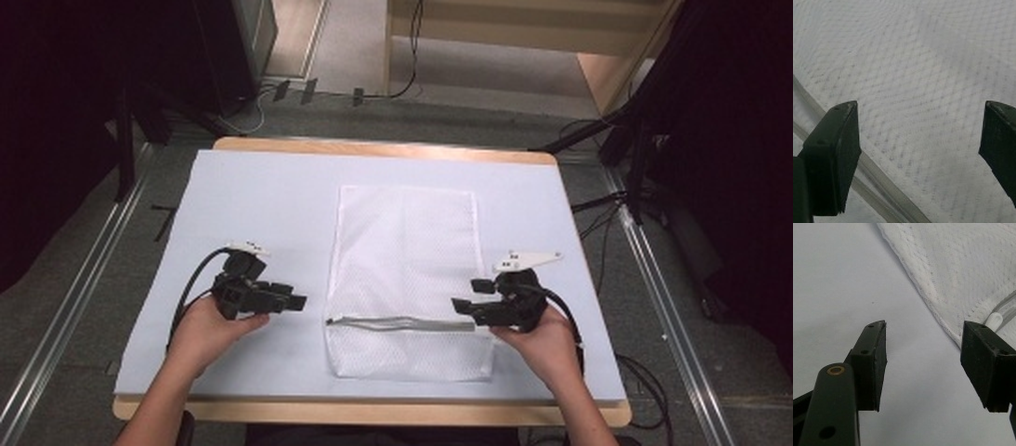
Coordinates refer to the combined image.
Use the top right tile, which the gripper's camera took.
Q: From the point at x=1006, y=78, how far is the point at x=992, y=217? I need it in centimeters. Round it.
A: I get 9 cm.
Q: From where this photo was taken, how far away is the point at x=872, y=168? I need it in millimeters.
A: Approximately 159 mm.
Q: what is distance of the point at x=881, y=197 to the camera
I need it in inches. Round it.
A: It's about 6 in away.
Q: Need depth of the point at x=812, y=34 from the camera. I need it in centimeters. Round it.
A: About 23 cm from the camera.
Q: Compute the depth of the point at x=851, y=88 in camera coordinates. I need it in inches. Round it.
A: The depth is 8 in.
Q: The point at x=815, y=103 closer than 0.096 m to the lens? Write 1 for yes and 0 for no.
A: 0
